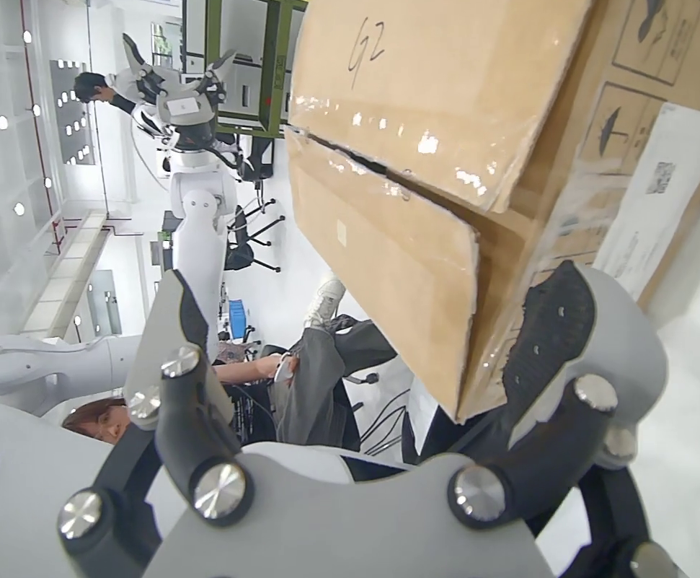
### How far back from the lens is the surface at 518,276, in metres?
0.141

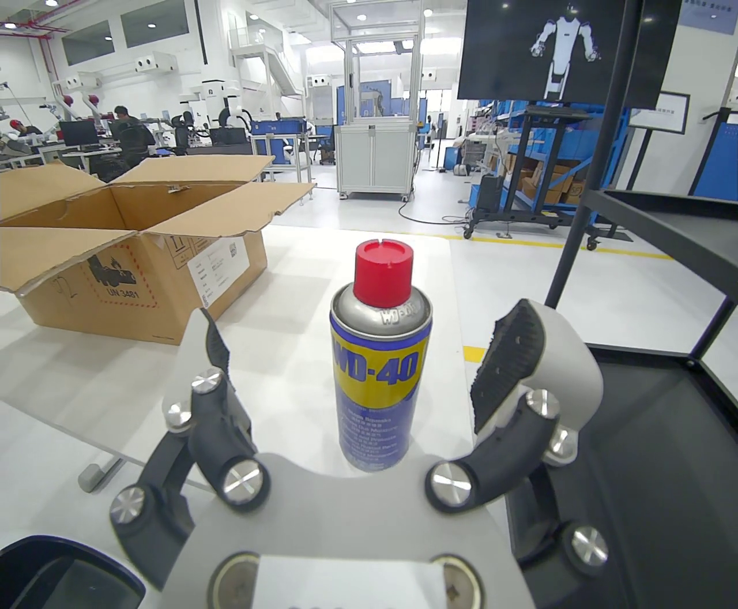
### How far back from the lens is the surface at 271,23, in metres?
4.942

